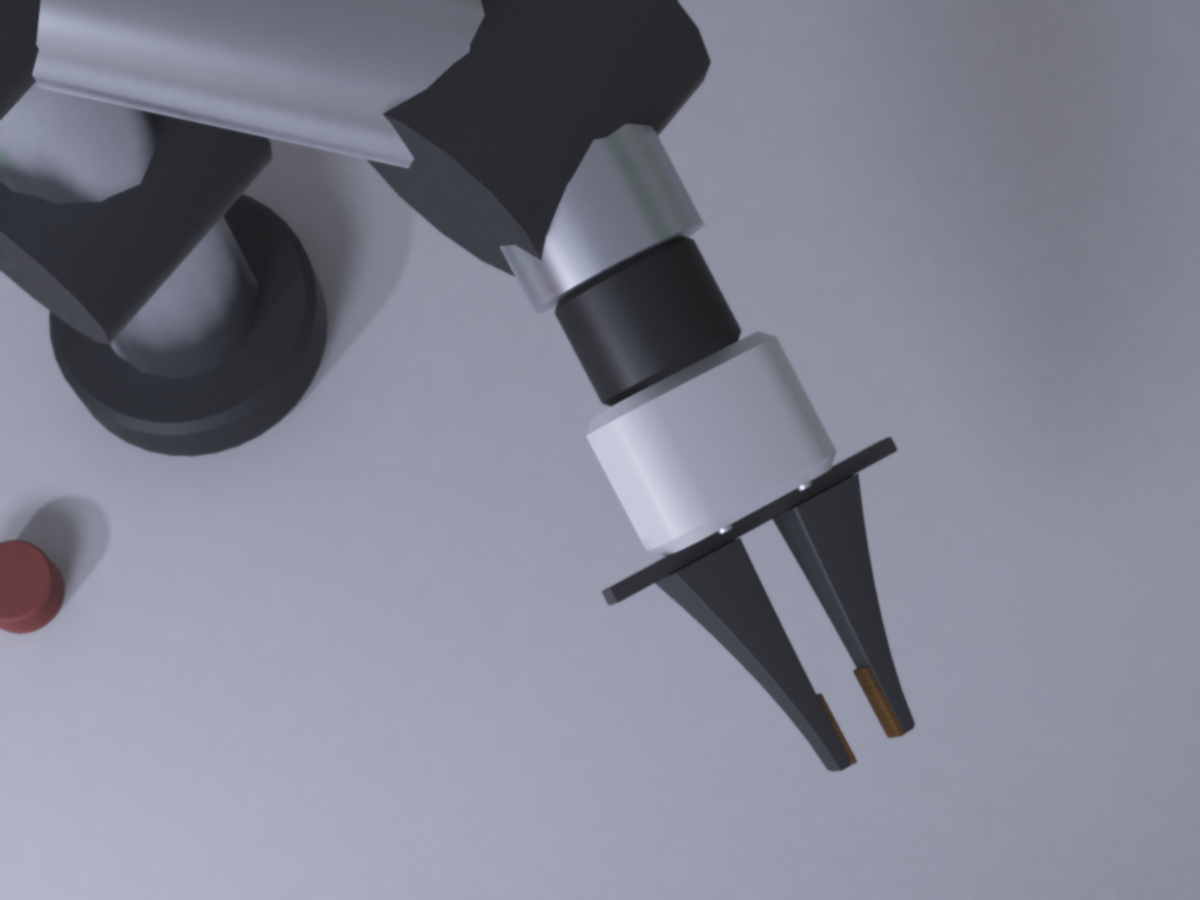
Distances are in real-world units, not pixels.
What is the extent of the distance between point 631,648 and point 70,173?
0.31 meters

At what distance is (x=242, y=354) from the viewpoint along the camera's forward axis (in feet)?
3.59

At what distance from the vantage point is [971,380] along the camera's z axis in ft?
3.62

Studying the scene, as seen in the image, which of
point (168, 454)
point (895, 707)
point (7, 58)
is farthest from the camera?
point (168, 454)

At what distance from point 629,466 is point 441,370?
0.821 ft

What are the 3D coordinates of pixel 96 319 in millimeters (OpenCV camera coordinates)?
(-187, -49, 954)

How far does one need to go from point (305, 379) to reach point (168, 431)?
6.4 centimetres

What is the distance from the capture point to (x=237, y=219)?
111.6cm

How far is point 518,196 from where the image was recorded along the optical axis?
0.87 meters

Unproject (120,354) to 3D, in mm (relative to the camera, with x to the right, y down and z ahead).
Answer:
(-204, -41, 1094)

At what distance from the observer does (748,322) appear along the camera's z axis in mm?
1119

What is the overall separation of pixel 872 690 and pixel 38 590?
0.38 meters

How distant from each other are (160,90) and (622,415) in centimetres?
19.1

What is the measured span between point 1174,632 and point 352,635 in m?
0.34

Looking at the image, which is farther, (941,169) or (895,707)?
(941,169)

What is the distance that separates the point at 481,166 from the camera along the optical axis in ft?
2.83

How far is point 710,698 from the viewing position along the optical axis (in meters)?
1.06

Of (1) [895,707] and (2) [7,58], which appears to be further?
(1) [895,707]

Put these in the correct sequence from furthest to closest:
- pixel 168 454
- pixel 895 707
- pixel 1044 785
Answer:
pixel 168 454 > pixel 1044 785 > pixel 895 707

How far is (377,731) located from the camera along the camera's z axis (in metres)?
1.07

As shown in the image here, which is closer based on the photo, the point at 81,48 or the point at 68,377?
the point at 81,48

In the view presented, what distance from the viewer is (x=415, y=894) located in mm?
1046

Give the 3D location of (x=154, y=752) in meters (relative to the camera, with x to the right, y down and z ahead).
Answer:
(-0.187, 0.127, 1.075)
